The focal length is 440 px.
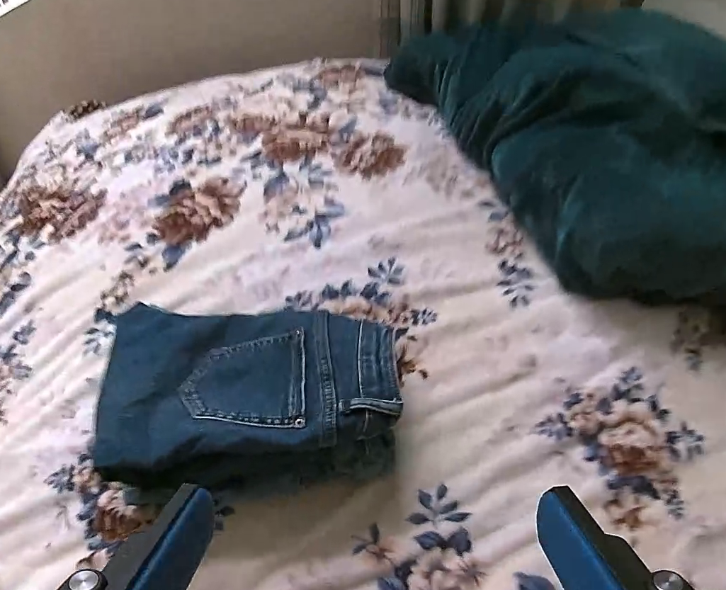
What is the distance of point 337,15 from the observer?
1043 mm

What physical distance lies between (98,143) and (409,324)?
83.3 cm

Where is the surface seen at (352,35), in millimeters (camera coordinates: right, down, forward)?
(-35, -755, 1092)

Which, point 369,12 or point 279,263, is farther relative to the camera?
point 369,12

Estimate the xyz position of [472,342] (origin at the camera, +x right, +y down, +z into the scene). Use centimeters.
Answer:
(11.1, 4.6, 42.7)

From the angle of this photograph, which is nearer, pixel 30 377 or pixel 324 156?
pixel 30 377

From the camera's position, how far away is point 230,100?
0.826 meters

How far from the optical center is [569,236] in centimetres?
48.0

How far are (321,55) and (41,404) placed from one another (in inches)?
44.39

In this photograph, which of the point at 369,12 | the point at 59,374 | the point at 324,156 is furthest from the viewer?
the point at 369,12

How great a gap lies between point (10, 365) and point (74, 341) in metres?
0.121

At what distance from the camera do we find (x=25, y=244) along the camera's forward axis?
0.605 meters

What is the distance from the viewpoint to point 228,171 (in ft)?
2.103

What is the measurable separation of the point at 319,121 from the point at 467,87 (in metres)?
0.257

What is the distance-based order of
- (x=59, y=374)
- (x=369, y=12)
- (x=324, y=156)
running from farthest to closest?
(x=369, y=12), (x=324, y=156), (x=59, y=374)

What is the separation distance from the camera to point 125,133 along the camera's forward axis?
0.809 meters

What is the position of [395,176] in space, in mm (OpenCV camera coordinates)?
(45, -169, 600)

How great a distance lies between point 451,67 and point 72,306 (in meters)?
0.706

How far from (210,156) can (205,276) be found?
0.294 m

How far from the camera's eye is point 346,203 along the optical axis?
566 millimetres

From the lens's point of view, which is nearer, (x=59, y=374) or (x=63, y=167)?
(x=59, y=374)

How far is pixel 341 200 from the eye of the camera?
1.872 feet

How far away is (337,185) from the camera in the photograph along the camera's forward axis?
1.940 ft
